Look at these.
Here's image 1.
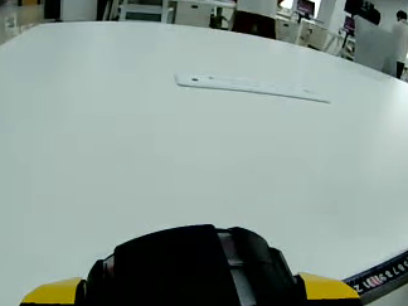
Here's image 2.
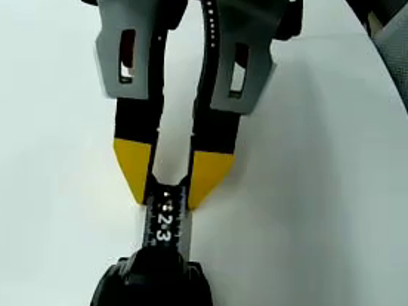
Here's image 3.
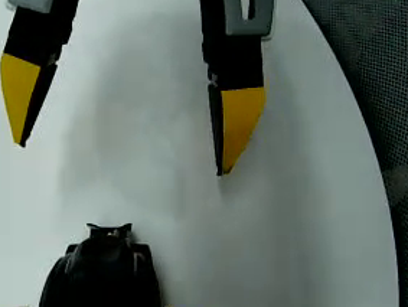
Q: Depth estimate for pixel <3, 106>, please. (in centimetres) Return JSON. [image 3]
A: {"value_cm": 19.2}
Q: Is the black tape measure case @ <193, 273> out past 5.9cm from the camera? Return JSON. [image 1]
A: {"value": true}
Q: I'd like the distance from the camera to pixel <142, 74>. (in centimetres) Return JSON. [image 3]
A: {"value_cm": 22.2}
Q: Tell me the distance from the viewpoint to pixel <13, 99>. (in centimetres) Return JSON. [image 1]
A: {"value_cm": 28.6}
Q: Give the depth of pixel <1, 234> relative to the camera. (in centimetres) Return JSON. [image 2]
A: {"value_cm": 17.1}
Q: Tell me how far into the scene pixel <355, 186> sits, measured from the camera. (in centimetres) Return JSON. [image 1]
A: {"value_cm": 24.9}
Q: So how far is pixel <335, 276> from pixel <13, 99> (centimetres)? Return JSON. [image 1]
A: {"value_cm": 40.4}
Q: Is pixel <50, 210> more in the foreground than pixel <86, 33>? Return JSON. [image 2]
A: {"value": true}
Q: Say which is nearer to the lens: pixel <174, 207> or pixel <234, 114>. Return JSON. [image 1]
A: {"value": "pixel <174, 207>"}
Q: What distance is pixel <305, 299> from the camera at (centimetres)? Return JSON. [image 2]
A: {"value_cm": 16.4}
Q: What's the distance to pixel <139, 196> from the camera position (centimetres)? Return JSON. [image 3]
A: {"value_cm": 18.3}
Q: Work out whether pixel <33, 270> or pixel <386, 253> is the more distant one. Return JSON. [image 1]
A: {"value": "pixel <386, 253>"}
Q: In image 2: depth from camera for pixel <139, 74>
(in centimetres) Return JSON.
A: {"value_cm": 15.5}
